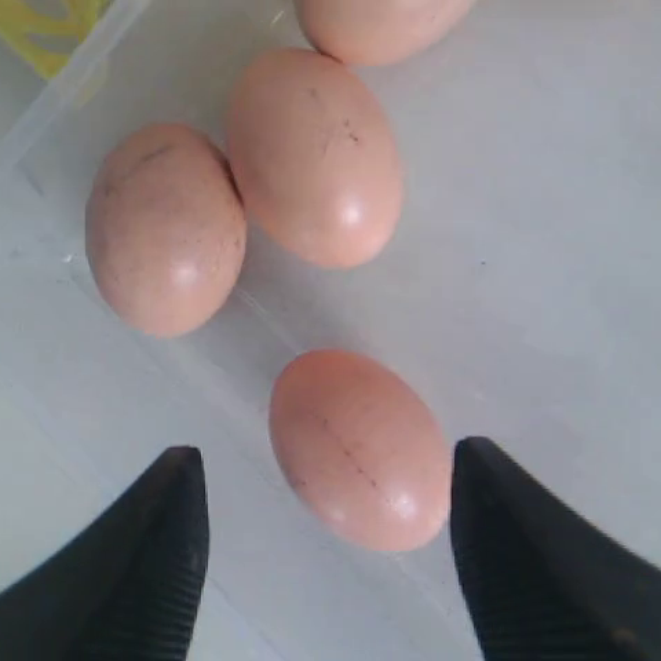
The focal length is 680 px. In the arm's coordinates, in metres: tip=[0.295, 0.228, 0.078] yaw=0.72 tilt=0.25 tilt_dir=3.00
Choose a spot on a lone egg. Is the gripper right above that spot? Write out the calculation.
Lone egg: at (360, 448)
Going straight down, the gripper lands at: (354, 405)
Gap right in the picture ≈ 0.003 m
Gap up in the picture ≈ -0.009 m
Picture right, in the arm's axes = (cos(yaw), sin(yaw)) = (cos(0.72), sin(0.72)) = (0.752, 0.659)
Picture up, in the arm's axes = (-sin(yaw), cos(yaw)) = (-0.659, 0.752)
Move = gap right * picture right + gap up * picture up = 0.003 * (0.752, 0.659) + (-0.009) * (-0.659, 0.752) = (0.008, -0.005) m
Goal = tip + move = (0.295, 0.228) + (0.008, -0.005) = (0.303, 0.223) m
Distance to move = sqrt(0.008^2 + (-0.005)^2) = 0.009 m
Lined up (within 0.02 m)? 0.009 < 0.02, so yes
